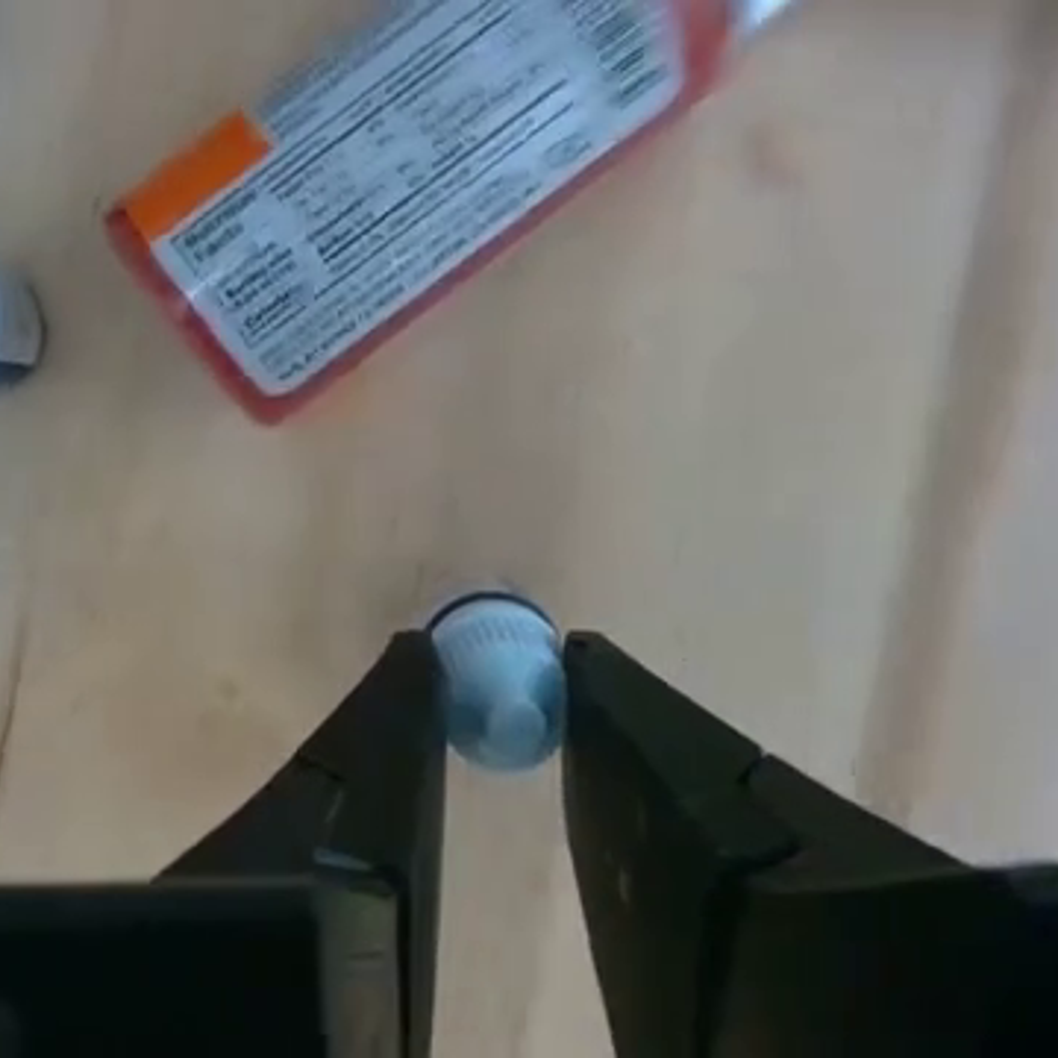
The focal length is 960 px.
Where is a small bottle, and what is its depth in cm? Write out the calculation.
Pixel: (498, 677)
Edges: (487, 592), (518, 772)
Size in pixels = √((518 − 487)² + (772 − 592)²) = 183 px
Actual size ≈ 2.0 cm
Depth = focal length × actual size ÷ size in pixels = 960 × 2.0 ÷ 183 = 10.5 cm
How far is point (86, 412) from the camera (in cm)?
14.2
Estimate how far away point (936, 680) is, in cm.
15.0
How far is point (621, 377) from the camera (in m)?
0.144
